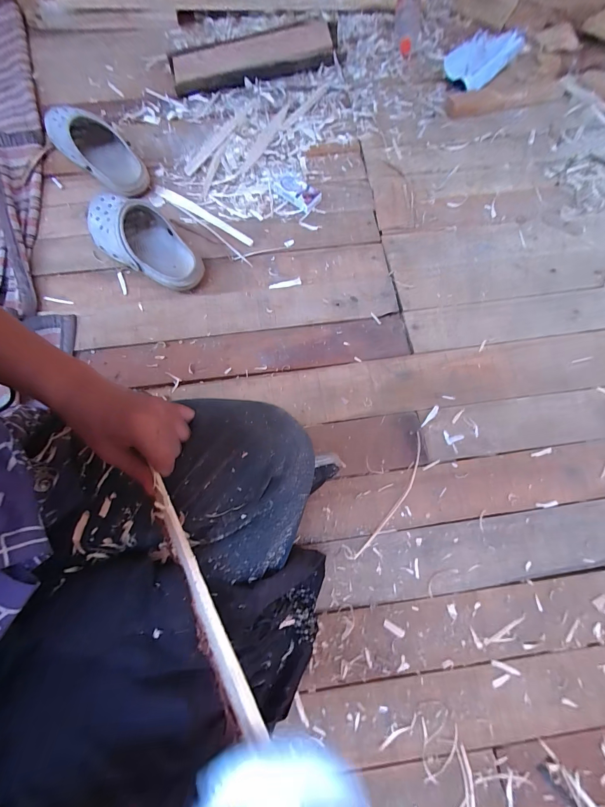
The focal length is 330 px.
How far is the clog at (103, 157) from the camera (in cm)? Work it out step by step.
Edges: (47, 110), (148, 189)
Physical size ~ 27.0 cm
Size in pixels = sqrt((148 - 47)**2 + (189 - 110)**2) = 128 px
Distance from the camera = focal length * physical size / size in pixels = 330 * 27.0 / 128 = 69.6 cm
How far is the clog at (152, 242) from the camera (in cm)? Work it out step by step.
Edges: (99, 195), (187, 291)
Physical size ~ 24.7 cm
Size in pixels = sqrt((187 - 99)**2 + (291 - 195)**2) = 130 px
Distance from the camera = focal length * physical size / size in pixels = 330 * 24.7 / 130 = 62.7 cm
